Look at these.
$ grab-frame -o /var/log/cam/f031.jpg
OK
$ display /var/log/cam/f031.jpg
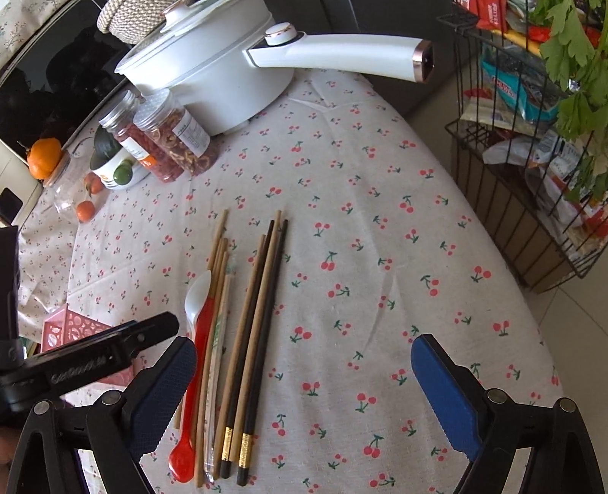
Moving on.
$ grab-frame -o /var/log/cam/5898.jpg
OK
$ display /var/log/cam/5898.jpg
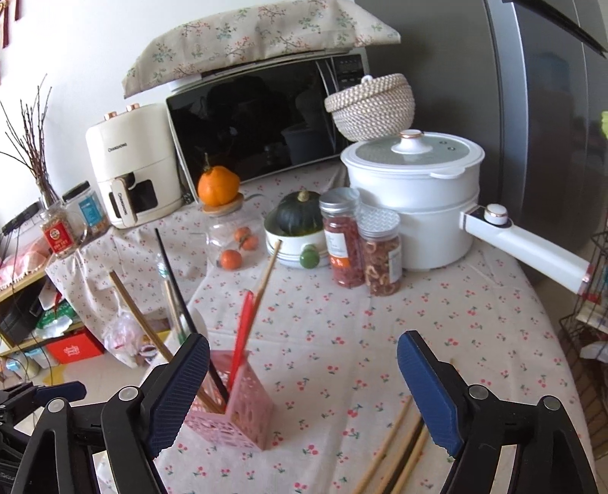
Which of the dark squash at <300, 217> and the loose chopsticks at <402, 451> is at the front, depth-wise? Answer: The loose chopsticks.
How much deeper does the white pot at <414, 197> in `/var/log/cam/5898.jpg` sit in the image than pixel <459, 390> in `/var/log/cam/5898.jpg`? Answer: ~277 millimeters.
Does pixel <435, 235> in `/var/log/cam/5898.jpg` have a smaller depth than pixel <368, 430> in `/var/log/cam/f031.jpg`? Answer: No.
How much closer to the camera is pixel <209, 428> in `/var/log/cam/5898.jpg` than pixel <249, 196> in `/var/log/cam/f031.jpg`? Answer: 77 millimeters.
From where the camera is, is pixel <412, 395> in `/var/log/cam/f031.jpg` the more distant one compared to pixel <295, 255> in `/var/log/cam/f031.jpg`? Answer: No.
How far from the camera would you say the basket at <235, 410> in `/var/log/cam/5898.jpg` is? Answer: ~214 millimeters.
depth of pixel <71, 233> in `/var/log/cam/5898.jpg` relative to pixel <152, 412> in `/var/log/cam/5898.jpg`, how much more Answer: ~502 millimeters.
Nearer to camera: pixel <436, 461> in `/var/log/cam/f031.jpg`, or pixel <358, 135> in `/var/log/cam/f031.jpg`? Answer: Pixel <436, 461> in `/var/log/cam/f031.jpg`.
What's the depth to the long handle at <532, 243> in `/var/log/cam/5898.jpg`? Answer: ~271 millimeters.
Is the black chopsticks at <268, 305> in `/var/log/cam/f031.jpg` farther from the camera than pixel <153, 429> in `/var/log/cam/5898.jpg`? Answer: Yes.
